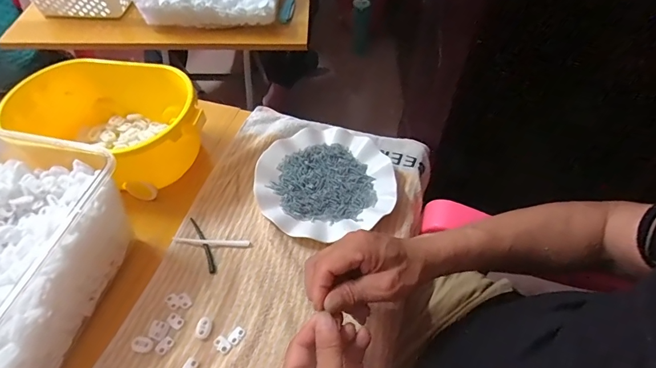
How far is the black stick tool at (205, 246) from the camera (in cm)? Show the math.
Edge pixels: (193, 218), (213, 274)
Actual span across the line of sight ≈ 7.4 cm
Span in the image = √((213 − 193)² + (274 − 218)²) = 59 px
Focal length ≈ 400 px
Distance from the camera = focal length × actual span / span in the image = 400 × 7.4 / 59 = 50.2 cm
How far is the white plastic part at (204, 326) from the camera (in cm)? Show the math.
Edge pixels: (203, 316), (203, 339)
Actual span across the line of sight ≈ 2.5 cm
Span in the image = 339 − 316 = 23 px
Distance from the camera = focal length × actual span / span in the image = 400 × 2.5 / 23 = 43.5 cm
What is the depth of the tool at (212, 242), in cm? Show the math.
Edge pixels: (173, 241), (251, 244)
Actual span across the line of sight ≈ 9.7 cm
Span in the image = √((251 − 173)² + (244 − 241)²) = 78 px
Distance from the camera = focal length × actual span / span in the image = 400 × 9.7 / 78 = 49.7 cm
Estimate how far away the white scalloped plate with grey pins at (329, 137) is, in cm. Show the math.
Edge pixels: (253, 187), (397, 187)
Actual span across the line of sight ≈ 19.6 cm
Span in the image = 397 − 253 = 144 px
Distance from the camera = focal length × actual span / span in the image = 400 × 19.6 / 144 = 54.4 cm
